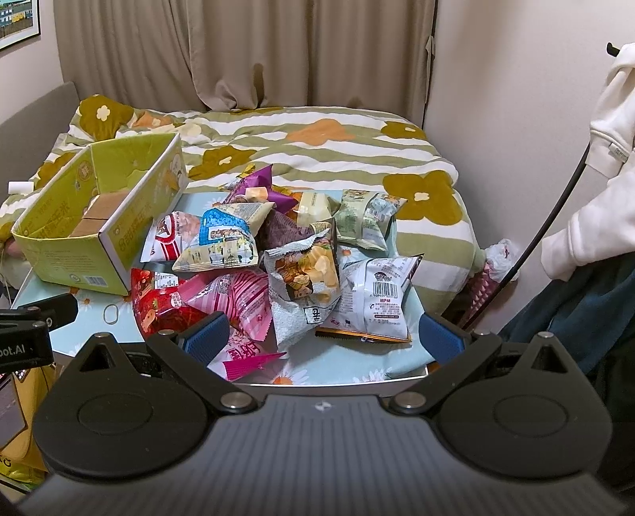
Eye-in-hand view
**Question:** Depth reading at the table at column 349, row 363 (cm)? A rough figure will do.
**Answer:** 32 cm

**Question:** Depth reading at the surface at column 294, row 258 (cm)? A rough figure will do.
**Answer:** 30 cm

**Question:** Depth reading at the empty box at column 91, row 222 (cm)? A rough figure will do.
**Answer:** 47 cm

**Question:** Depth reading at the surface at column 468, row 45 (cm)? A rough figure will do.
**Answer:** 89 cm

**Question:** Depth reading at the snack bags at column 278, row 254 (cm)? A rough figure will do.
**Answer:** 29 cm

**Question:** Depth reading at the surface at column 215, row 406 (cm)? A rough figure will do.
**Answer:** 6 cm

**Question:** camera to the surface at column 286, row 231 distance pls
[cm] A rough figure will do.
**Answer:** 38 cm

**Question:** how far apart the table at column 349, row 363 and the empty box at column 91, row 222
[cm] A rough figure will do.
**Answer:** 56 cm

